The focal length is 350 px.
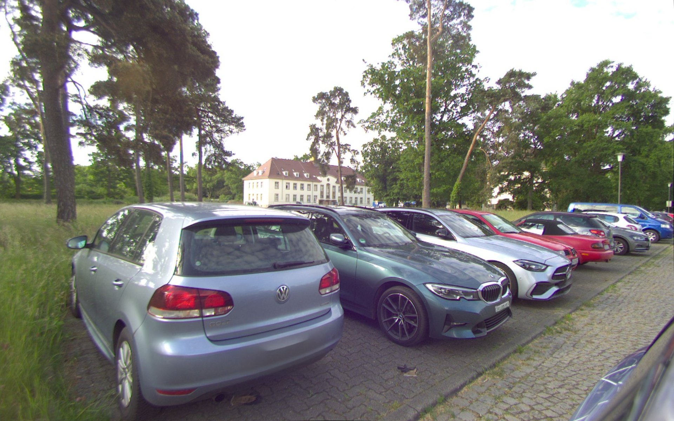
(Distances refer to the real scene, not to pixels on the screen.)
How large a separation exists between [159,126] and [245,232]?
19.2 ft

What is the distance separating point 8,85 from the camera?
506cm

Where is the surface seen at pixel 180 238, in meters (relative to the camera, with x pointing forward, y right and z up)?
(2.41, -1.05, -0.21)

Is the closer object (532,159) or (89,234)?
(89,234)

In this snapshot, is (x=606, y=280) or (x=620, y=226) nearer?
(x=606, y=280)

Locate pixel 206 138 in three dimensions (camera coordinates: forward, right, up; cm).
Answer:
(4940, -1790, 932)

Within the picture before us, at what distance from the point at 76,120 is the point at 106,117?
1.40 m

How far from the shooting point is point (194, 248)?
4.55m

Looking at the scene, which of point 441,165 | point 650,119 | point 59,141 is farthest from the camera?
point 650,119

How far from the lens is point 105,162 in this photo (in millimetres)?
8662

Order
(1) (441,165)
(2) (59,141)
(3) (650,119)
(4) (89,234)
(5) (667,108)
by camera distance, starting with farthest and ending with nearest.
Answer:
1. (3) (650,119)
2. (5) (667,108)
3. (1) (441,165)
4. (2) (59,141)
5. (4) (89,234)

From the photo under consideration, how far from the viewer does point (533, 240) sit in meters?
6.48

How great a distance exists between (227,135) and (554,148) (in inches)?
2046

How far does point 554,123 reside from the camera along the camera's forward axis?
52.4 metres

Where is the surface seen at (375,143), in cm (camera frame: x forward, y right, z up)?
(7822, 972, 1357)

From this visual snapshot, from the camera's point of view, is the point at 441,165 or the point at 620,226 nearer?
the point at 620,226

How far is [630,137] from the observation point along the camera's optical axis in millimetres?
63048

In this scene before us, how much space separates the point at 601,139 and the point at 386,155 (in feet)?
124

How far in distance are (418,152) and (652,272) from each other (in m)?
43.7

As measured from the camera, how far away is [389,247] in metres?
4.41

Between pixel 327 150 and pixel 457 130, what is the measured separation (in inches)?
849

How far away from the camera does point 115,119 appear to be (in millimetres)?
10450

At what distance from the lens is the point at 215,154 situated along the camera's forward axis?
46503mm
